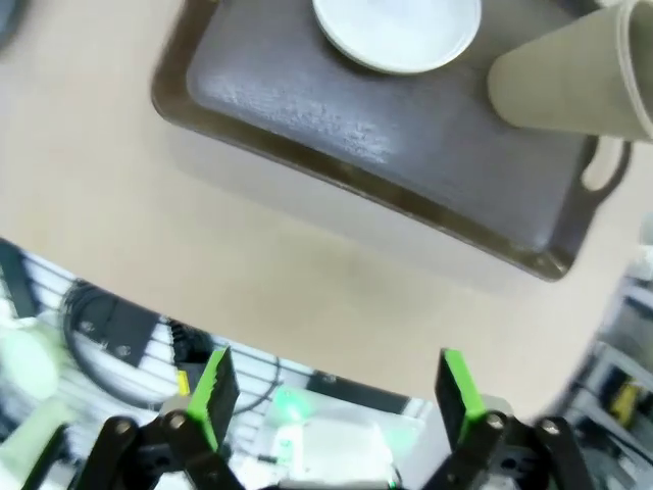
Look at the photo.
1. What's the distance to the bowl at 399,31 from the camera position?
It's 20.5cm away.
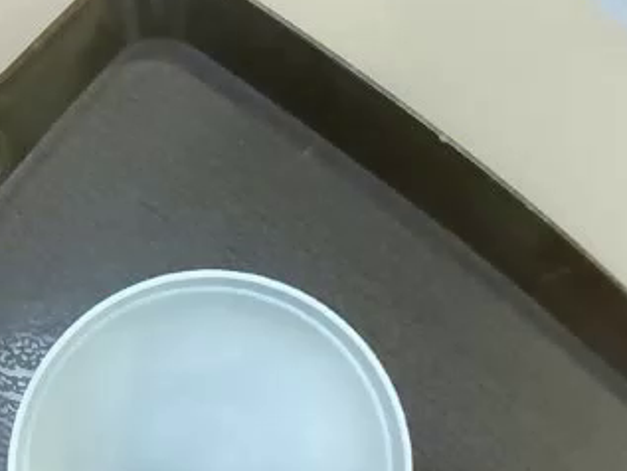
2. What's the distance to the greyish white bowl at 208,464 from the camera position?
It's 19.4cm away.
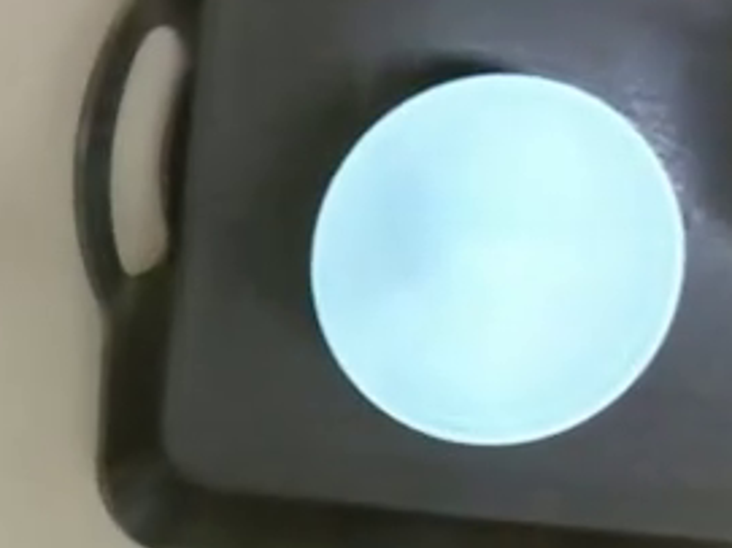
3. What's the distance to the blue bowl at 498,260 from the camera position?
It's 31.1cm away.
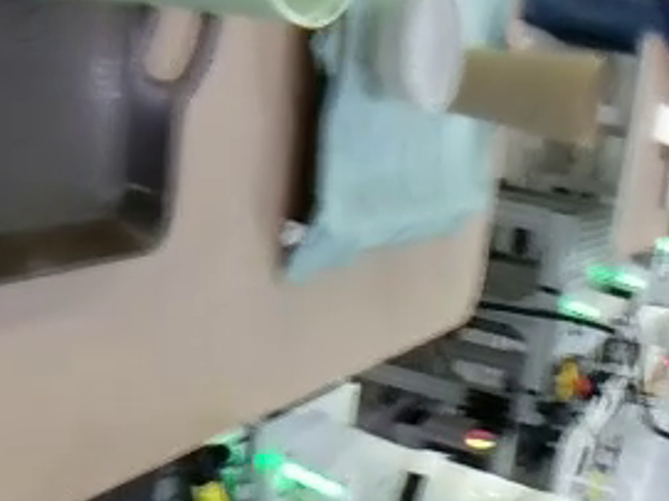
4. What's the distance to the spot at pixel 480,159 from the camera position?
It's 102.9cm away.
